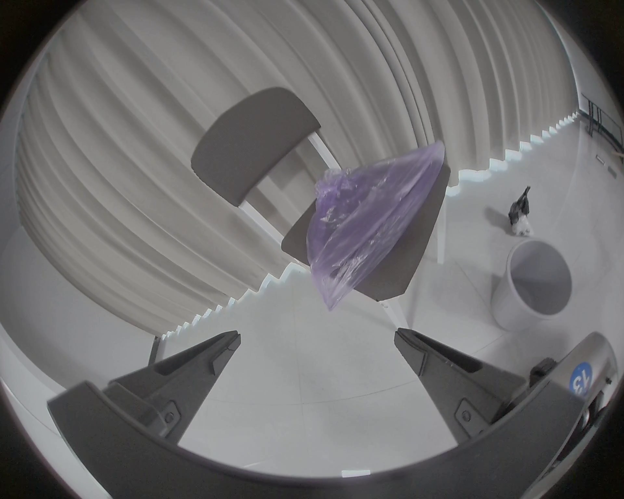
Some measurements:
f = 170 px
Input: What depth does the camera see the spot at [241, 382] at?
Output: approximately 29.3 inches
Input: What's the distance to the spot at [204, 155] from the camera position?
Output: approximately 13.7 inches
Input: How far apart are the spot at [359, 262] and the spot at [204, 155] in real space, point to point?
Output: approximately 17.4 inches
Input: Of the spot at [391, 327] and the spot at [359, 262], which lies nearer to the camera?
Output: the spot at [359, 262]
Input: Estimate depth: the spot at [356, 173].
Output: approximately 16.9 inches
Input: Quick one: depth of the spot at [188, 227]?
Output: approximately 28.7 inches
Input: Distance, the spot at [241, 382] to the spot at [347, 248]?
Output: approximately 38.3 inches
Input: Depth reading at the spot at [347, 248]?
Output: approximately 11.8 inches
